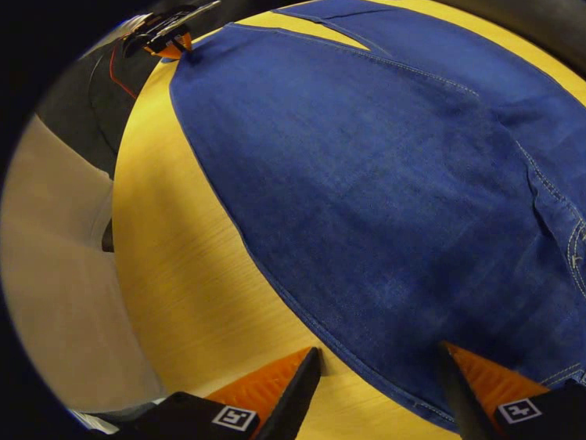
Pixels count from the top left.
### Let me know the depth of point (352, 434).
11.3 centimetres

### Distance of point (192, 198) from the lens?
19.4 centimetres

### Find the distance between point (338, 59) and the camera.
19.8 centimetres

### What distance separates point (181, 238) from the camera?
18.7 centimetres

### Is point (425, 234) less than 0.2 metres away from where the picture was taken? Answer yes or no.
Yes

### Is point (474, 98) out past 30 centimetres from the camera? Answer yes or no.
No

